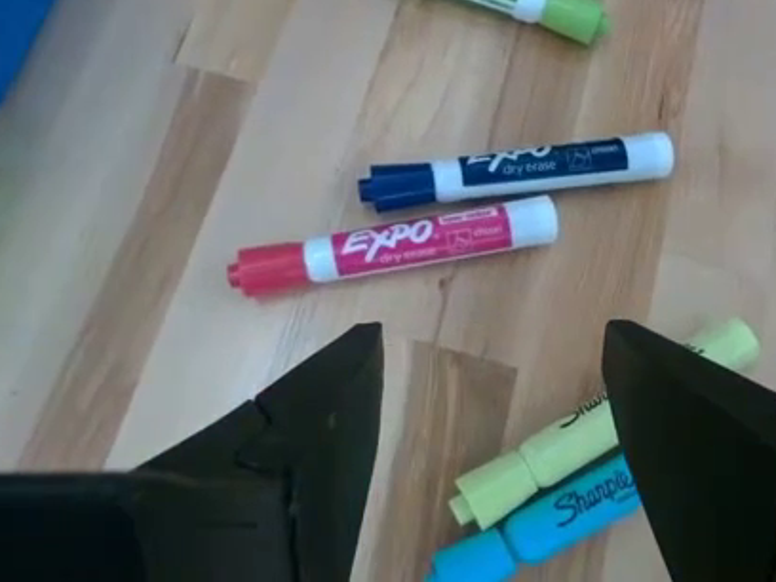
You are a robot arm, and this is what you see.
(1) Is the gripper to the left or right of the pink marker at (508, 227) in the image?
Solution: left
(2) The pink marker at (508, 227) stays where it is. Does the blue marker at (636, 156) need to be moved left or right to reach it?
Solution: left
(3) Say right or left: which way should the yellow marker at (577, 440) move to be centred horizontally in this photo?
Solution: left
